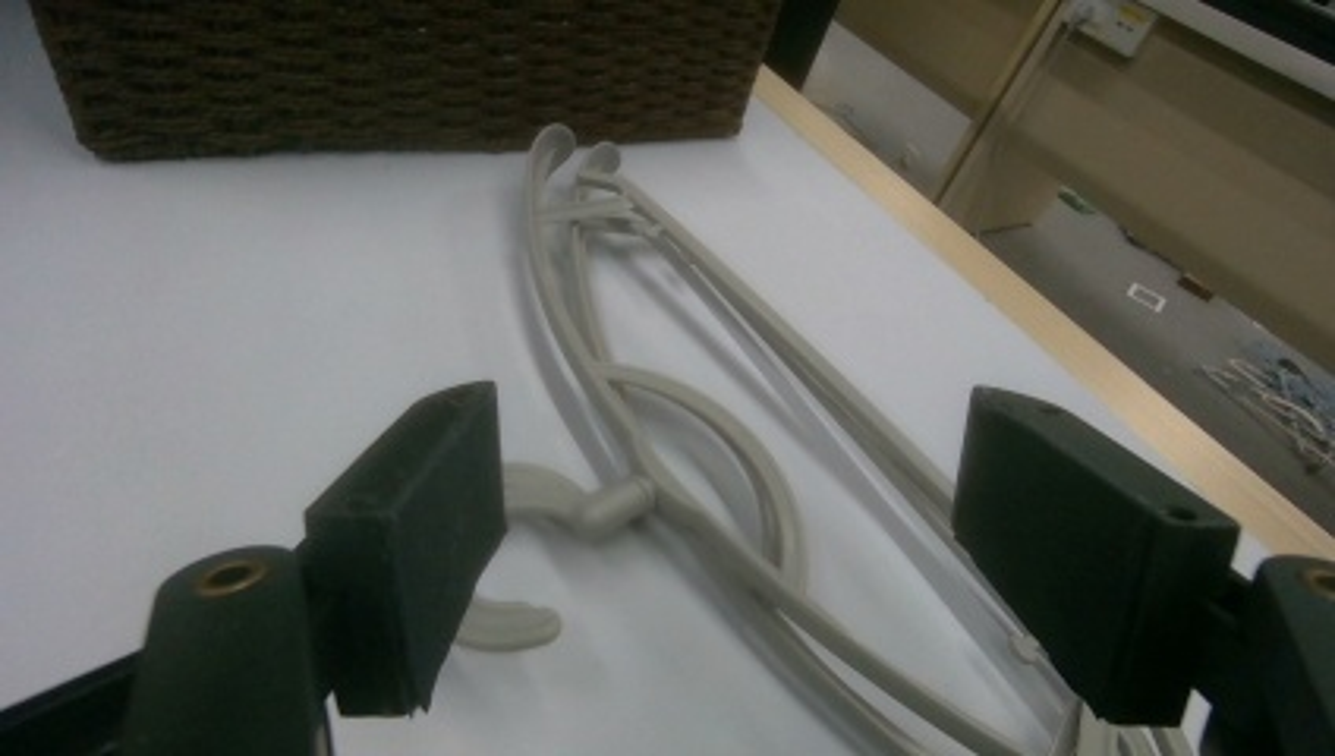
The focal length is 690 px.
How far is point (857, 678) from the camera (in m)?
0.231
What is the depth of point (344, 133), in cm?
35.8
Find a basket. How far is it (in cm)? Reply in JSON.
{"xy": [196, 77], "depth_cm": 31.0}
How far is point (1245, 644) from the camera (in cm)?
6.4
